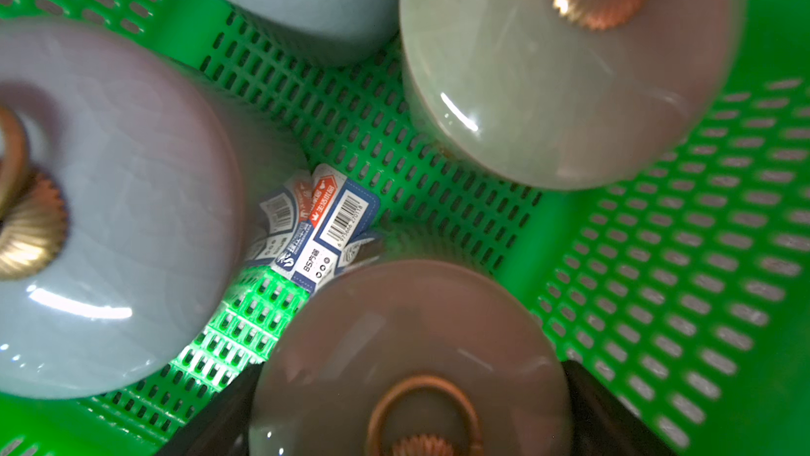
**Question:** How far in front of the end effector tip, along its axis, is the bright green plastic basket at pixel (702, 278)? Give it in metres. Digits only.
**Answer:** 0.019

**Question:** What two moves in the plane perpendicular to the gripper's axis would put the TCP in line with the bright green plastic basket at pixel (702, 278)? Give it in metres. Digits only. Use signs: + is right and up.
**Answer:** 0.091, 0.021

